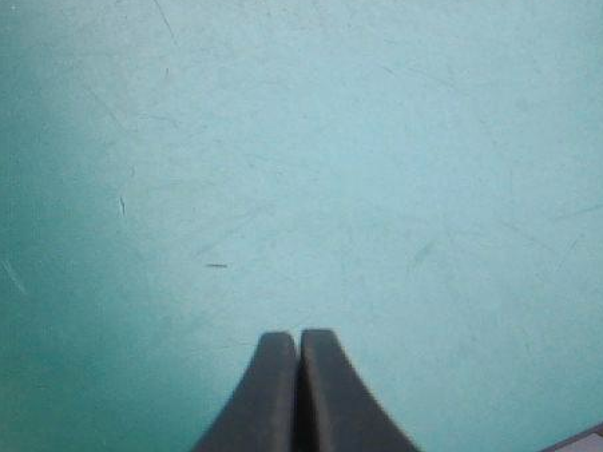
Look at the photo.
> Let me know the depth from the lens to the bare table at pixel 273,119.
0.330 m.
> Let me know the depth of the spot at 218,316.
0.305 m.
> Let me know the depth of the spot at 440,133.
0.346 m.
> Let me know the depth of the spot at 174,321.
0.300 m.
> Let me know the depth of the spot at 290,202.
0.322 m.
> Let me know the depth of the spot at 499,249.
0.339 m.
